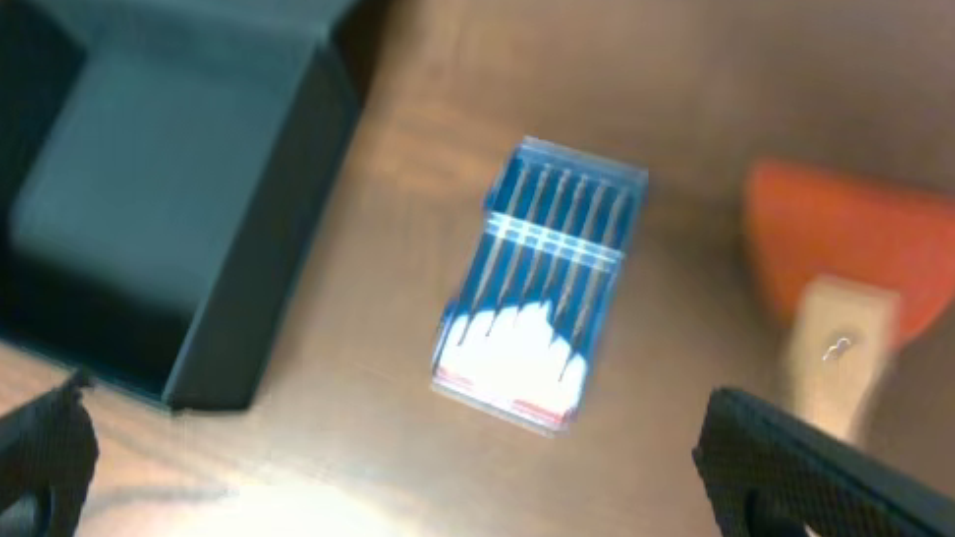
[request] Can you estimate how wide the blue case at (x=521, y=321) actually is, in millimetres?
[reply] about 70 millimetres
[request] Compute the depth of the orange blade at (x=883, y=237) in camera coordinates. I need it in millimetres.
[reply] about 292 millimetres
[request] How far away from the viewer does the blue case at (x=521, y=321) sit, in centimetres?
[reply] about 32.2 centimetres
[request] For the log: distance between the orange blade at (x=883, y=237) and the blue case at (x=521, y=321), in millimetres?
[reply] about 170 millimetres
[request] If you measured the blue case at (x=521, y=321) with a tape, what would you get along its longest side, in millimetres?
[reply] about 141 millimetres
